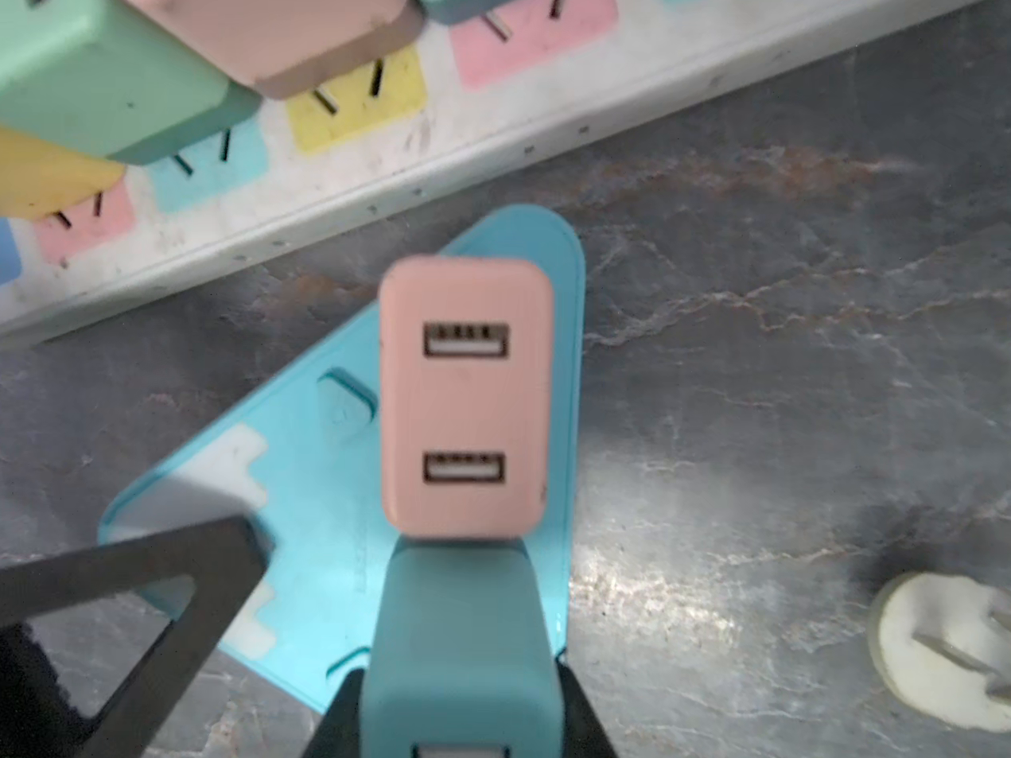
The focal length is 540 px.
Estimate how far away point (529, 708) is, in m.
0.07
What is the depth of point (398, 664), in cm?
7.2
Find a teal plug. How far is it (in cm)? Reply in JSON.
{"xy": [460, 719], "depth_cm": 6.9}
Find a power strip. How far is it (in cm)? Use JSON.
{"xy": [682, 20], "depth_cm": 10.7}
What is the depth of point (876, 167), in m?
0.13
